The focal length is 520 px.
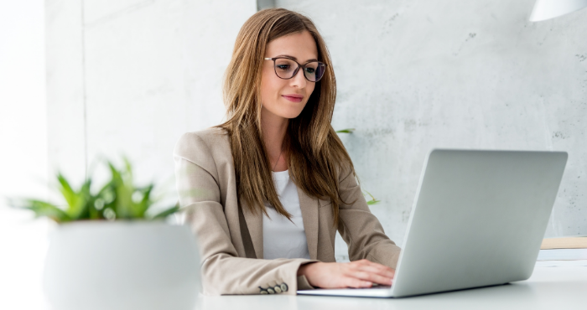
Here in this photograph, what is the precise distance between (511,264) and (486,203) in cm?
22

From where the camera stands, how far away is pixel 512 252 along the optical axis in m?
1.04

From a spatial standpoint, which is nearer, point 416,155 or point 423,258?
point 423,258

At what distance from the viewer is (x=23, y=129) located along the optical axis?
15.0ft

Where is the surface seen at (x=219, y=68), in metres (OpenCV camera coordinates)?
(-0.51, -0.60, 3.61)

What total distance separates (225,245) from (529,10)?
195 centimetres

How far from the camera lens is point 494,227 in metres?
0.96

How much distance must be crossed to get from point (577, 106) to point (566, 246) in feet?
3.09

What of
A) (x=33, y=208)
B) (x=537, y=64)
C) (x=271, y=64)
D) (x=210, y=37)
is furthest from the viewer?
(x=210, y=37)

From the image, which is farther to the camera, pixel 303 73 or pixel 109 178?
pixel 303 73

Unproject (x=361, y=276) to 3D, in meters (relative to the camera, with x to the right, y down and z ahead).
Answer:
(0.14, 0.25, 1.06)

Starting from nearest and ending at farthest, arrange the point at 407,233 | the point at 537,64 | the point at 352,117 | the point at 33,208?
the point at 33,208 < the point at 407,233 < the point at 537,64 < the point at 352,117

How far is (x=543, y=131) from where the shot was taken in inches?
95.8

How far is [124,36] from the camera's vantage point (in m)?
4.37

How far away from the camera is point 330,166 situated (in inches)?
78.3

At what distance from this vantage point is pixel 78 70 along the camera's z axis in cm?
466

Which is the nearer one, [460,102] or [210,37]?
[460,102]

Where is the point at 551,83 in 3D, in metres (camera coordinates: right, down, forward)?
(1.18, -0.33, 2.41)

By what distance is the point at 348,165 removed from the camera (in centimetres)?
208

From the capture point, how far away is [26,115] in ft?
15.2

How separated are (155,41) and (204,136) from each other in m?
2.67

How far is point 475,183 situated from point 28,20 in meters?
4.78

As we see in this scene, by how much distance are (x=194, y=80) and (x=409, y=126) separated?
67.2 inches
